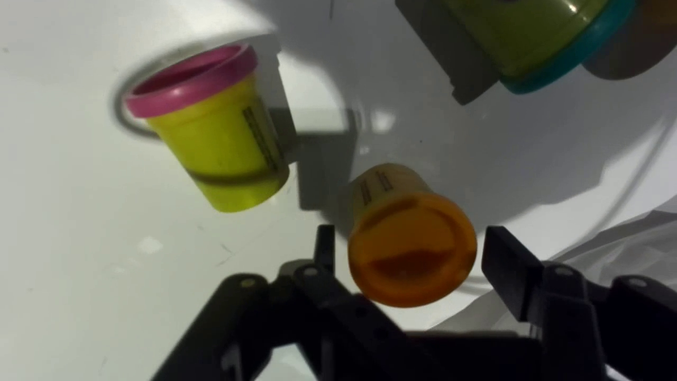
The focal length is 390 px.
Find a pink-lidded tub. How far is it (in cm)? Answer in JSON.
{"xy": [219, 143], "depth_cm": 14.0}
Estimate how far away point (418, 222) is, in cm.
14.9
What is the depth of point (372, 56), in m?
0.17
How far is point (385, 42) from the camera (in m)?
0.17
